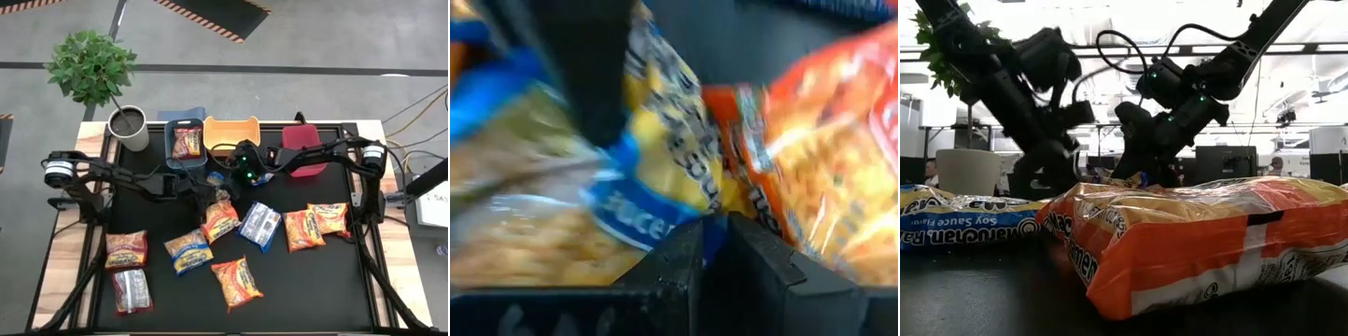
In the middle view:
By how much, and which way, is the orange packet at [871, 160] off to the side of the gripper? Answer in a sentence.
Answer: Seen from the wrist camera, the orange packet at [871, 160] is offset from the fingertips by 49 millimeters right.
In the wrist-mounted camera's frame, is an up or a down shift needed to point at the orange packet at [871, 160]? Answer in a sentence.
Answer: Aiming the end effector at the orange packet at [871, 160] requires, in the camera image, a move up.
